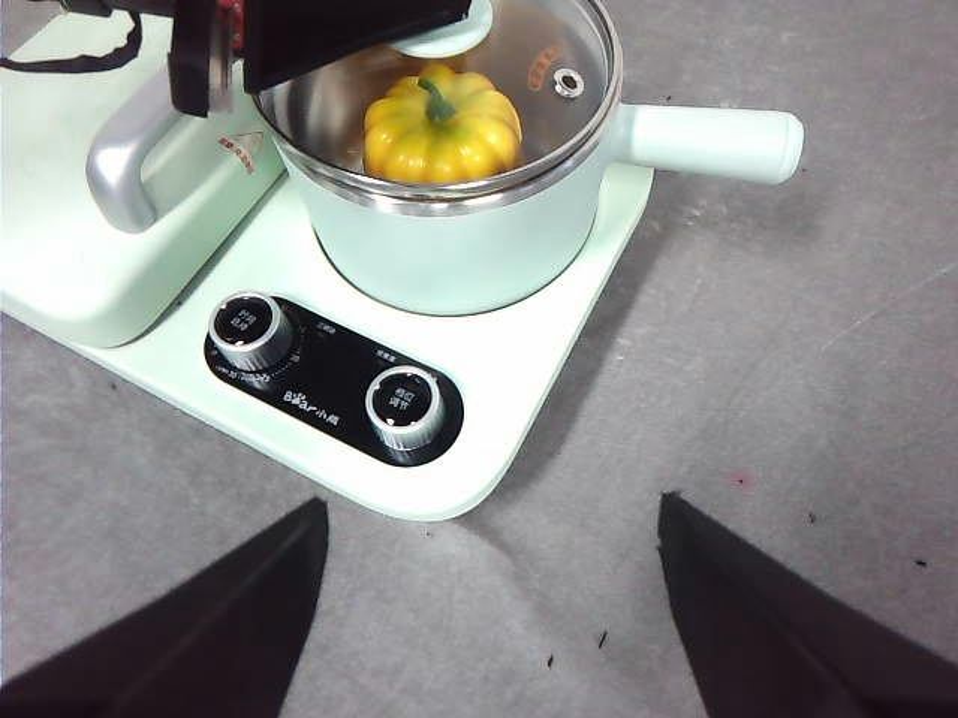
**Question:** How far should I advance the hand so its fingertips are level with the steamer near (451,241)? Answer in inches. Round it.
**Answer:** 7 inches

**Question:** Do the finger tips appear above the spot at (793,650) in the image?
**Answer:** yes

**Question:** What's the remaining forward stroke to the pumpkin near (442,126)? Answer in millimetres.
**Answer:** 237 millimetres

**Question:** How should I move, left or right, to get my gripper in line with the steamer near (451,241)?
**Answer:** left

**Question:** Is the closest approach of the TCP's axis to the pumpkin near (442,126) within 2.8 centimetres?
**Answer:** no

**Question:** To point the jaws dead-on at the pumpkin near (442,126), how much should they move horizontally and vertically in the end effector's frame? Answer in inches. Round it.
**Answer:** left by 1 inch, up by 2 inches

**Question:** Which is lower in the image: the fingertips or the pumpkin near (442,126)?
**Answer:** the fingertips

